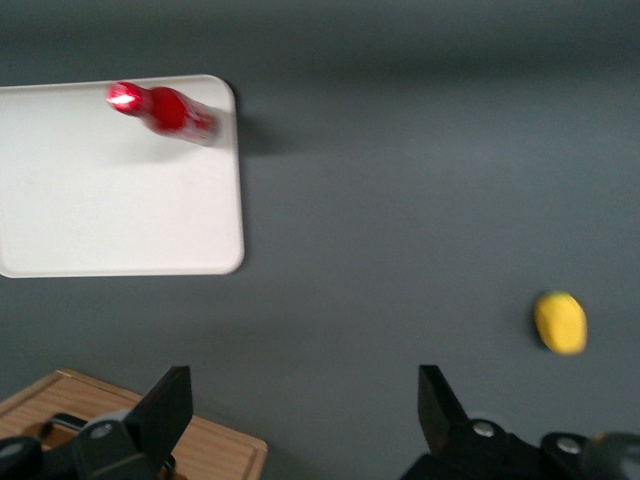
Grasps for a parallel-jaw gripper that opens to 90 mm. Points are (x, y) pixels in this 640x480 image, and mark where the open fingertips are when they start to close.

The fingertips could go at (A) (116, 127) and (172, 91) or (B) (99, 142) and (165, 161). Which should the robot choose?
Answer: A

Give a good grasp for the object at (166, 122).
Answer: [[130, 79], [135, 130]]

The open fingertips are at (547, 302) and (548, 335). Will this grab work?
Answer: No

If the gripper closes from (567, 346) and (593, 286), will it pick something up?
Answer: No

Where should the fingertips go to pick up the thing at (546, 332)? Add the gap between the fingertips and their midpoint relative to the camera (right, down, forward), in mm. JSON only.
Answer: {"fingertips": [[541, 347], [571, 290]], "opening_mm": 89, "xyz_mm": [315, 107, 520]}

